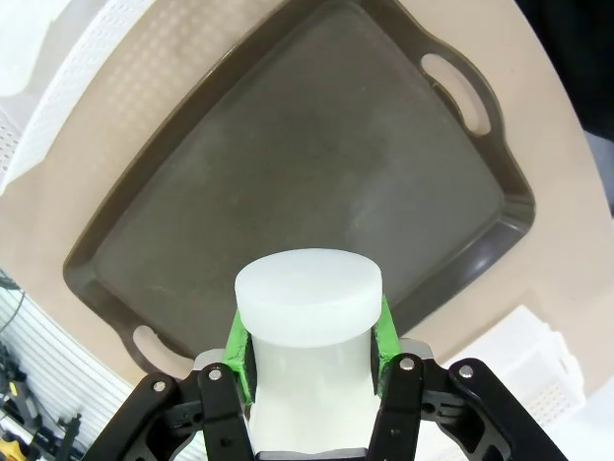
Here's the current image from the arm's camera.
**How far back from the lens is the spot at pixel (589, 208)? Tell me briefly.**
Around 12.3 in.

**How far does the camera sit from the spot at pixel (557, 191)? Tell me briefly.**
Around 12.0 in.

**I'd like the distance from the camera to the spot at pixel (525, 47). Tell me briefly.**
The depth is 9.9 in.

**what's the real distance the spot at pixel (583, 199) to the spot at pixel (589, 208)
Tell me briefly.**
Approximately 0.7 in.

**Tell me whether the spot at pixel (447, 118) is closer to the camera than the spot at pixel (378, 262). (Y/N)**
Y

